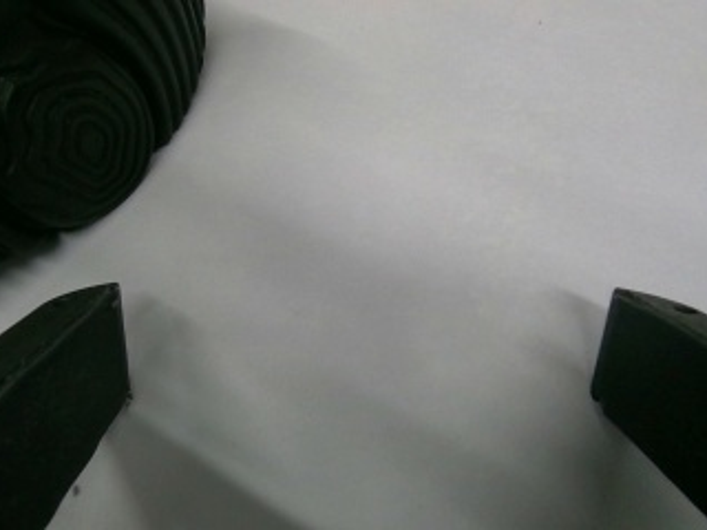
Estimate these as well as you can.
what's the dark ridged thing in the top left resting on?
It's resting on a plain white surface.
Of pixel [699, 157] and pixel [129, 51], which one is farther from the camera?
Pixel [699, 157].
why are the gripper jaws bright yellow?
They aren't yellow, the jaws are black or very dark.
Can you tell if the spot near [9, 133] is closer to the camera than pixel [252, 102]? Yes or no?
Yes.
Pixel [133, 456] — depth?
3.5 inches.
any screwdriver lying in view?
No, there's no screwdriver in view.
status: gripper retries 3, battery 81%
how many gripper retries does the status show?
It shows 3 gripper retries.
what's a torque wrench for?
It tightens a bolt or nut to a set torque so it isn't over- or under-tightened.
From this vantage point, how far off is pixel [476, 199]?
4.8 inches.
